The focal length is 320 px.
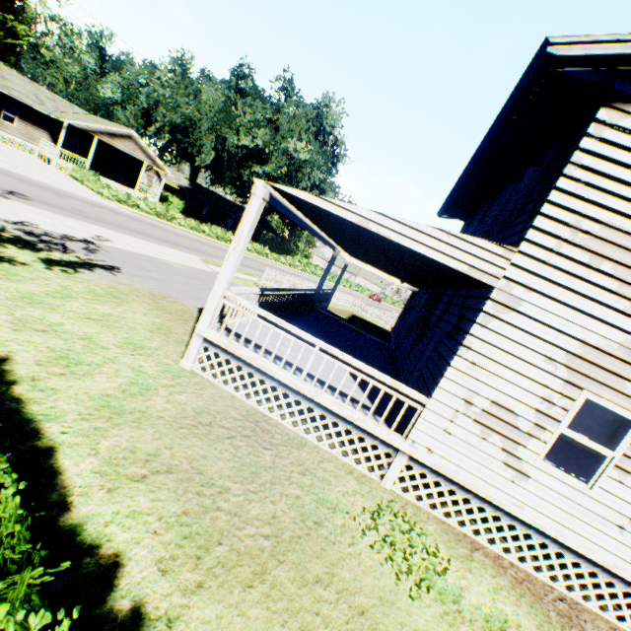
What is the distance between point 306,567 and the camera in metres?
4.00

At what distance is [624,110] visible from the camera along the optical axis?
199 inches

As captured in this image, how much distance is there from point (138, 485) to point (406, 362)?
8558 millimetres

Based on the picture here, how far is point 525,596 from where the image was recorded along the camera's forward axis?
208 inches

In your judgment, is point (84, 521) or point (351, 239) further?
point (351, 239)

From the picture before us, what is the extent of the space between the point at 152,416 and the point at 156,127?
218 feet

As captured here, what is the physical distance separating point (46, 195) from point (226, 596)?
22.2 meters

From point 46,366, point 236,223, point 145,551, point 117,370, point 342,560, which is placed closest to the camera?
point 145,551

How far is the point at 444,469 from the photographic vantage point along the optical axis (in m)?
6.01

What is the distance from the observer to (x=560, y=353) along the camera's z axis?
552cm

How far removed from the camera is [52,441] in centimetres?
403

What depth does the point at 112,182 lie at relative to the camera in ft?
110

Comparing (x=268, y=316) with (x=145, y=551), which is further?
(x=268, y=316)

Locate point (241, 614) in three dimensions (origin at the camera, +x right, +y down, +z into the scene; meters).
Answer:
(-0.76, 3.04, 3.20)

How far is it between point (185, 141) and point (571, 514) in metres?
66.2

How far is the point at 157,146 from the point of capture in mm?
59250

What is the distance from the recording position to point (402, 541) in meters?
5.19

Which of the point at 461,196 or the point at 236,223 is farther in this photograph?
the point at 236,223

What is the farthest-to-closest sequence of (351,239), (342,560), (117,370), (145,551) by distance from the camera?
(351,239), (117,370), (342,560), (145,551)

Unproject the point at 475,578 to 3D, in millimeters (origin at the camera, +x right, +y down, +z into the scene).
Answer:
(2626, 4307, 5172)

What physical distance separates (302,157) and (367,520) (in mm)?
41854

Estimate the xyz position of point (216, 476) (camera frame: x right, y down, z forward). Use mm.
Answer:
(-1475, 2399, 4695)

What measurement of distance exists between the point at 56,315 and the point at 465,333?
27.8ft
